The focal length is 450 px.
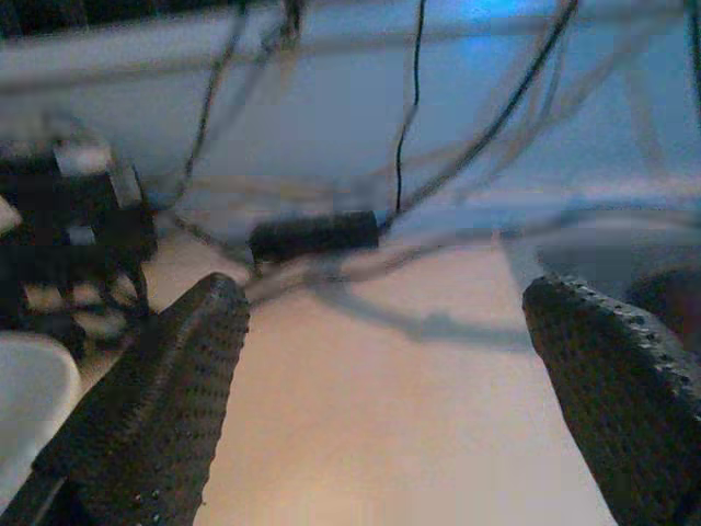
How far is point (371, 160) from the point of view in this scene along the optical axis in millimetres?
459

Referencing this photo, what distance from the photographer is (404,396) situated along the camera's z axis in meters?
0.25

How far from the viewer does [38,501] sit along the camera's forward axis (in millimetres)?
52

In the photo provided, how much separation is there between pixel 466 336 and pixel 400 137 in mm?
227

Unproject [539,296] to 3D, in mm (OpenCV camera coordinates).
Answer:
(40, 8, 94)

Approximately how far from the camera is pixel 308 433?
232 millimetres

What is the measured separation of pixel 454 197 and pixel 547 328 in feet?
1.29

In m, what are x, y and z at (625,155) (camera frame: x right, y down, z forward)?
(0.269, -0.104, 0.431)

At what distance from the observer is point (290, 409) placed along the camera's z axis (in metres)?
0.25

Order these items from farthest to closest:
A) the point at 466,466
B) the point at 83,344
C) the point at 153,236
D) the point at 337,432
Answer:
1. the point at 153,236
2. the point at 83,344
3. the point at 337,432
4. the point at 466,466

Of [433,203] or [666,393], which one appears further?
[433,203]

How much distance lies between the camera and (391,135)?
443 mm

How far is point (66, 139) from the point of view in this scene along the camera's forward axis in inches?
19.70

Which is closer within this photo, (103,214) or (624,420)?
(624,420)

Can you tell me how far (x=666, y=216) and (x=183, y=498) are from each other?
511mm

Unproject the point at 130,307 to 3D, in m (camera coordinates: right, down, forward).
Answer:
(-0.180, 0.038, 0.359)

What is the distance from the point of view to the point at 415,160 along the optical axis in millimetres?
449

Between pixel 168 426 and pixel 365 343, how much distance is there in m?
0.25

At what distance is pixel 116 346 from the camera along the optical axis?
0.32 m

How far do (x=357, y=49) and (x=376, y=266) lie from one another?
0.668ft

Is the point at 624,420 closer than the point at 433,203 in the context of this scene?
Yes

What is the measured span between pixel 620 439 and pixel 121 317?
364 mm

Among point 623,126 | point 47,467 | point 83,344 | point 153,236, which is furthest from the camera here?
point 153,236
